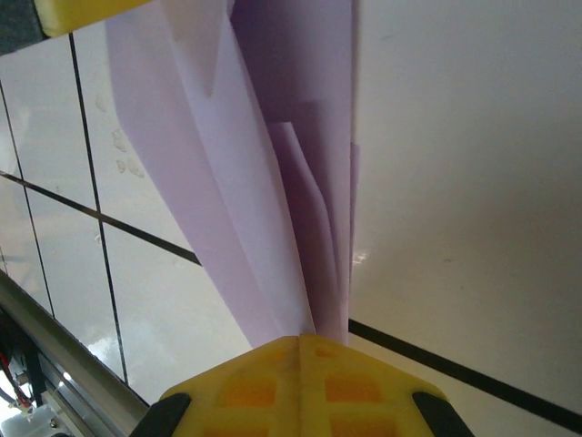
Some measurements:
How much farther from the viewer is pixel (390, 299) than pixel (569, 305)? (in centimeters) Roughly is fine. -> about 2 cm
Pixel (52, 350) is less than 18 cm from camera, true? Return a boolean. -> false
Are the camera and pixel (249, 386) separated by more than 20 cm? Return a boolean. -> false
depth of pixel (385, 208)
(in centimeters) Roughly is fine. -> about 8 cm
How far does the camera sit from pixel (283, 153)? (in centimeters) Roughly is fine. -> about 9 cm
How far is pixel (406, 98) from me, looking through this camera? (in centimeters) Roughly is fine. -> about 7 cm
